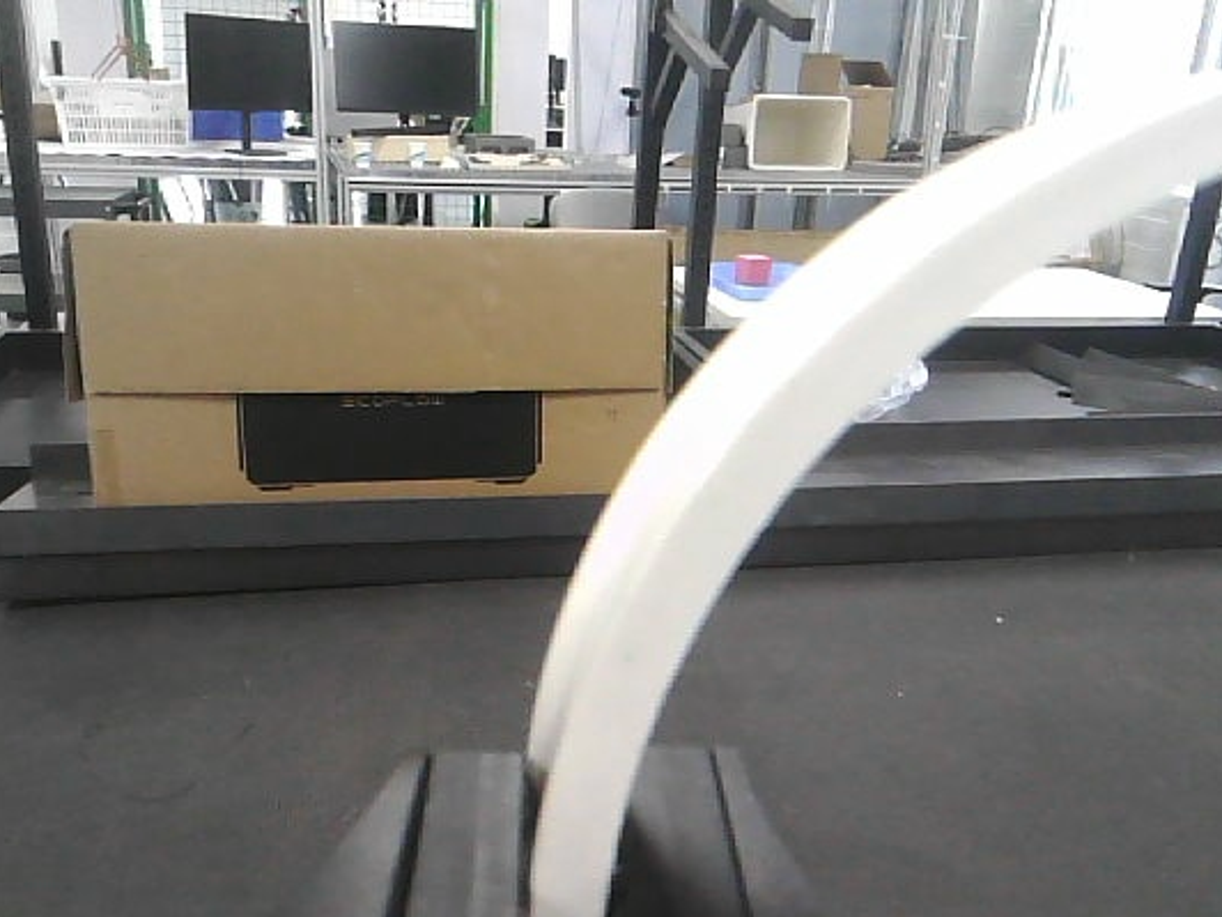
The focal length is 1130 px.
Width across the cardboard box at <260, 361>, please. Answer in cm. Reply in plain English.
Answer:
Something like 20.9 cm.
How far does the cardboard box at <260, 361> extend at its longest, in cm? Reply in plain English.
Answer:
Estimated 44.7 cm.
What's the distance from my viewpoint to the cardboard box at <260, 361>, in cm? Reply in plain English.
Answer:
The depth is 85.5 cm.
